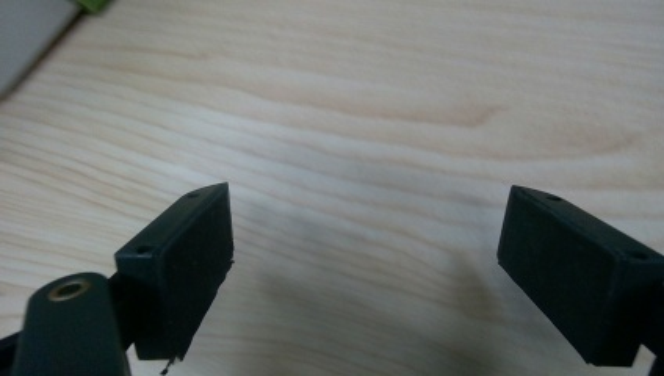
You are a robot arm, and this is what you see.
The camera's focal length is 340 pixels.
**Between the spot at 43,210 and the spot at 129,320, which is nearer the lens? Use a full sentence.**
For the spot at 129,320 versus the spot at 43,210, closer to the camera is the spot at 129,320.

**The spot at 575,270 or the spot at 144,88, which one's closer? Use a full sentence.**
Between the spot at 575,270 and the spot at 144,88, the nearer to the camera turns out to be the spot at 575,270.

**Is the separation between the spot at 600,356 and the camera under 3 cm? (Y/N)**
N

